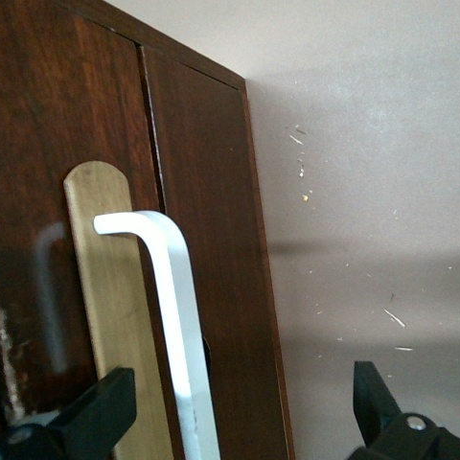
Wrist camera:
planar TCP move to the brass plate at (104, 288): Left by 0.05 m, up by 0.04 m.
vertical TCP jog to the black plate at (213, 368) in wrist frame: Not visible.
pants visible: False.
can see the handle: True.
